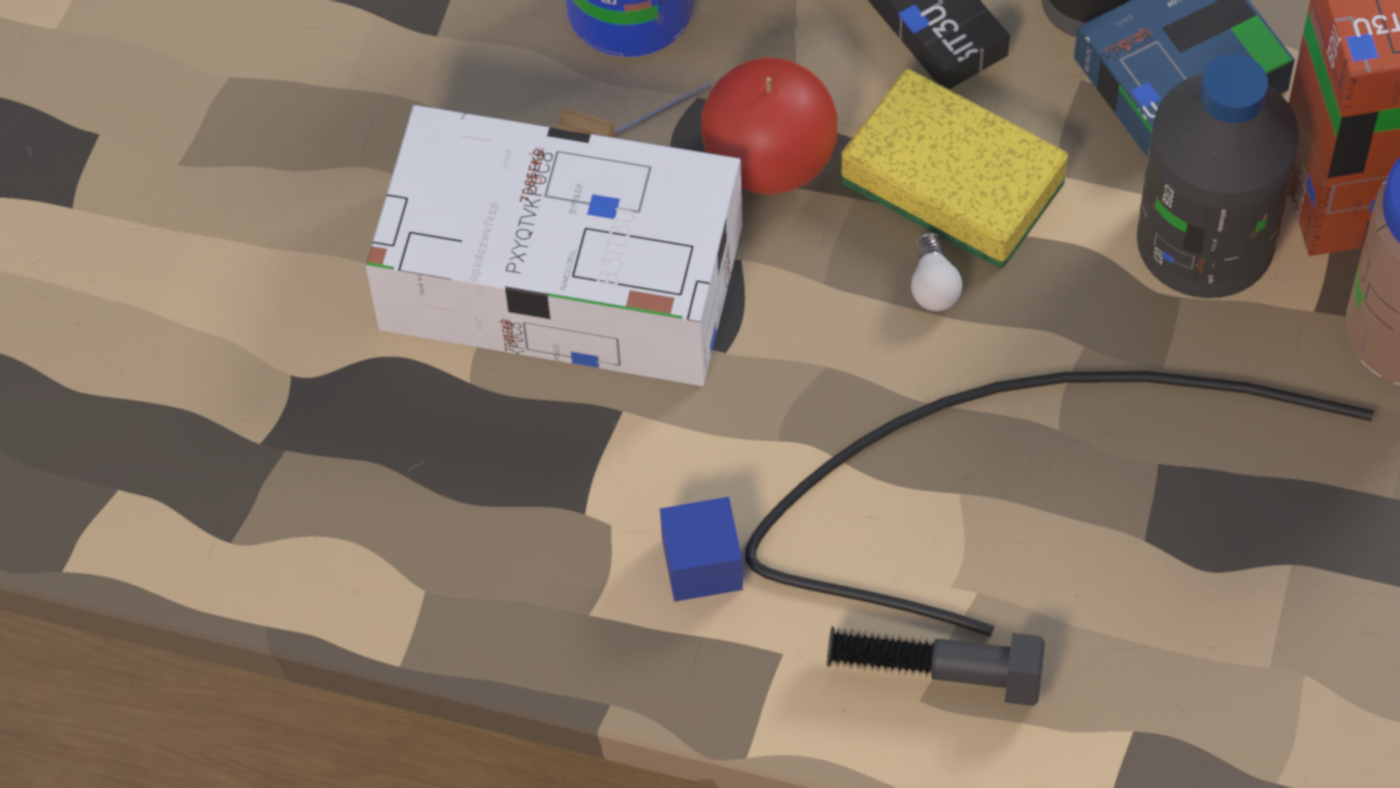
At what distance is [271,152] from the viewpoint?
6.072ft

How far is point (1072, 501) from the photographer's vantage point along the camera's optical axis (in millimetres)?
1743

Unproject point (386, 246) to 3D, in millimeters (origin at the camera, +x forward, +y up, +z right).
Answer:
(1747, 71, -151)

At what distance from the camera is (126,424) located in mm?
1776

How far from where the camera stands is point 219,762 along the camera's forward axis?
2472mm

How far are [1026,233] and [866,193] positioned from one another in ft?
0.27

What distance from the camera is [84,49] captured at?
188.5 centimetres

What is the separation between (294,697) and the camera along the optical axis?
2494mm

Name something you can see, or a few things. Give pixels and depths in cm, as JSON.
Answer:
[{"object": "box", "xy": [556, 244], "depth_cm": 174.5}]

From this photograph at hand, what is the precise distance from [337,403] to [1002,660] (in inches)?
13.92

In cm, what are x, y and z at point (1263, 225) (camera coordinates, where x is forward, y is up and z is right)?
(174.7, 8.1, 27.1)

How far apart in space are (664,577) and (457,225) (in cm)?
19.7

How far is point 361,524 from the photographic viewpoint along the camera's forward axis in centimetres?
174.6

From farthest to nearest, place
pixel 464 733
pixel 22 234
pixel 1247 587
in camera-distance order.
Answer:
pixel 464 733, pixel 22 234, pixel 1247 587

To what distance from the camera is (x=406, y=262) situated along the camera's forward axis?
68.60 inches

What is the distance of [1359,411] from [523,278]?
1.340 feet

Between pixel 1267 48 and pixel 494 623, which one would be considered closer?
pixel 494 623

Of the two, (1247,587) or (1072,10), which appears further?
(1072,10)
